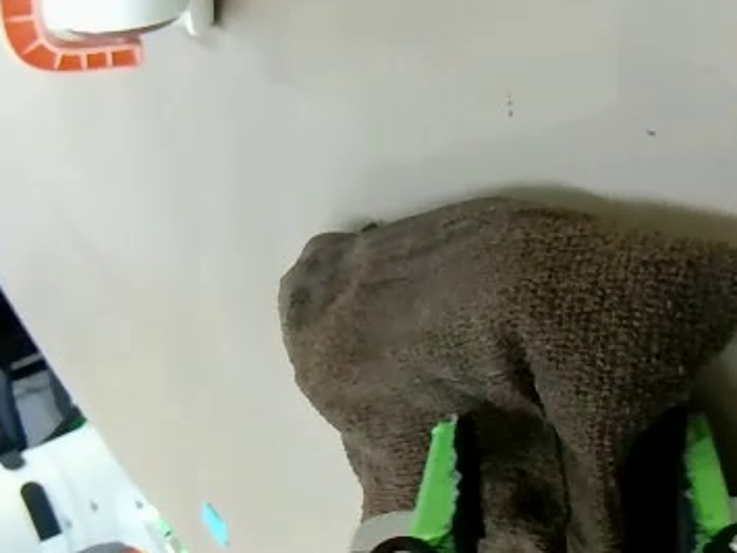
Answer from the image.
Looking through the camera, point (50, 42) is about 23 cm away.
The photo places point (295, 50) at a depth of 22 cm.
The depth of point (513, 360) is 14 cm.
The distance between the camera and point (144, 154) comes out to 32 cm.
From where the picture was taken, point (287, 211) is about 25 cm away.
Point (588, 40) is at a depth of 15 cm.
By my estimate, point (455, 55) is 18 cm from the camera.
